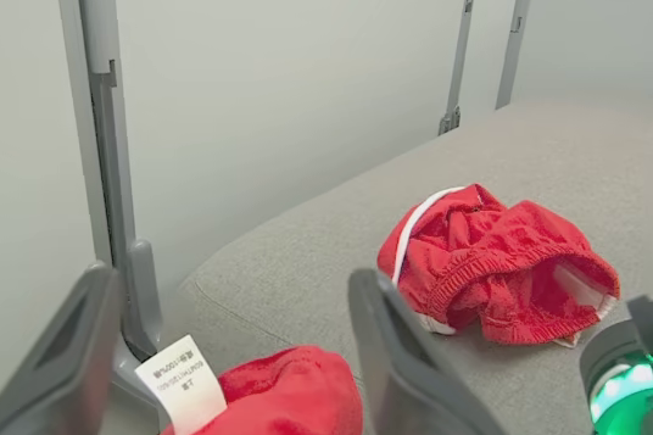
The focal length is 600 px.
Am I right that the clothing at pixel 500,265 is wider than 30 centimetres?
no
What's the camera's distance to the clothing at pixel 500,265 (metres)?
approx. 0.425 metres
